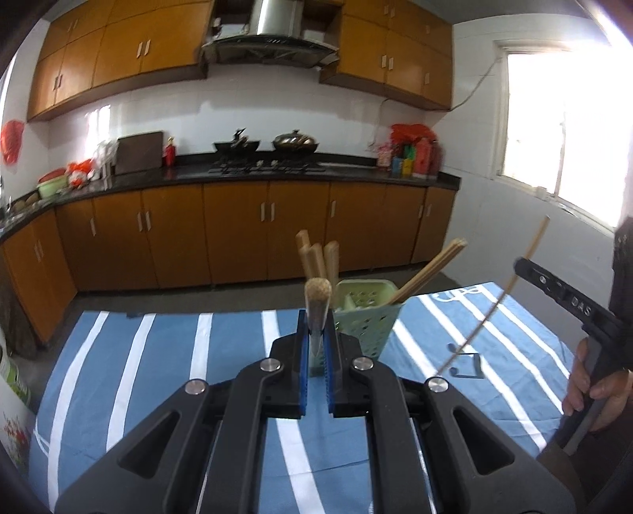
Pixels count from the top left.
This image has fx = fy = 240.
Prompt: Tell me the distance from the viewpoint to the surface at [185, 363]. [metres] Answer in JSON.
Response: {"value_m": 0.342}

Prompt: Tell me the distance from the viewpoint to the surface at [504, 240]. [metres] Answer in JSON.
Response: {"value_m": 1.392}

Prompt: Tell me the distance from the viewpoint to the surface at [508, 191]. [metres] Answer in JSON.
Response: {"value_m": 1.301}

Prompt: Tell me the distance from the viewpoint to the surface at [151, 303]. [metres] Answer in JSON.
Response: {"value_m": 1.318}

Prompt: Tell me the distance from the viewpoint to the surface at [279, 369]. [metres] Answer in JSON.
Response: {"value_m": 0.073}

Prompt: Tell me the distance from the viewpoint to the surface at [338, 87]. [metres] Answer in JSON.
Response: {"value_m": 1.648}

